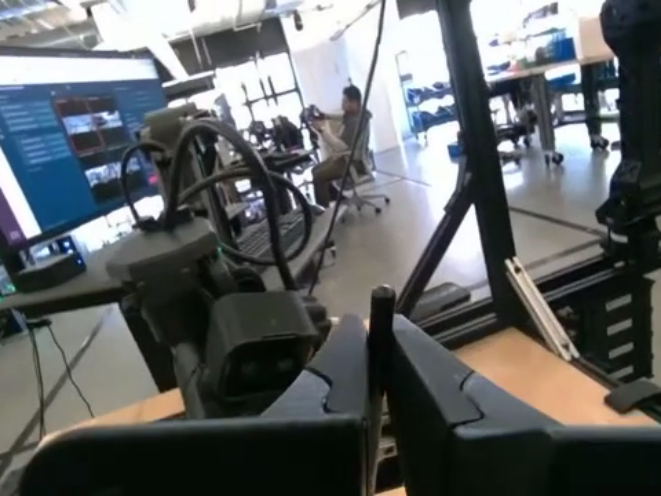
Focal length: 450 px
The distance of the surface at column 44, row 201 from the surface at column 412, row 50 is about 503.2 centimetres.
The distance of the surface at column 416, row 281 from the surface at column 529, row 135 is about 533.0 centimetres.
The distance of the surface at column 26, row 240 from the surface at column 511, row 104 is about 547.1 centimetres.
Of the surface at column 416, row 281 and the surface at column 26, row 240, the one farther from the camera is the surface at column 26, row 240.
Measured from the camera, the surface at column 529, row 135 is 524.9 centimetres away.
Along the camera's viewing axis, the surface at column 599, row 283 is 66.7 centimetres out.
In terms of distance to the camera, between the surface at column 511, row 104 and the surface at column 44, row 201 the larger belongs to the surface at column 511, row 104.
The surface at column 412, row 50 is at a depth of 523.2 centimetres.
